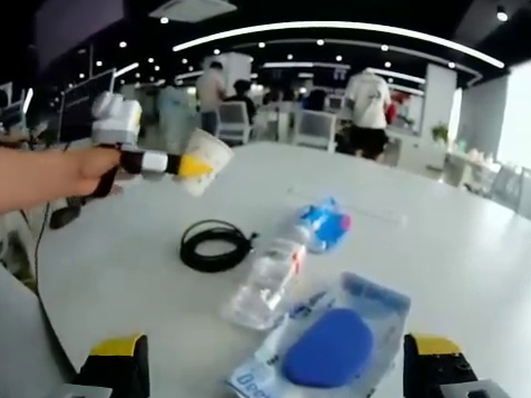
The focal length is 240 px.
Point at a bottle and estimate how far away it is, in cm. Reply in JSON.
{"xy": [256, 307], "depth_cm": 24.7}
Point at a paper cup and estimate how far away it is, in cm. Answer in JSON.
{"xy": [206, 147], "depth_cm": 30.6}
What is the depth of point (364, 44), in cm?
346.8
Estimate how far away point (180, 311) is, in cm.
26.0
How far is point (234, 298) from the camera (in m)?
0.264
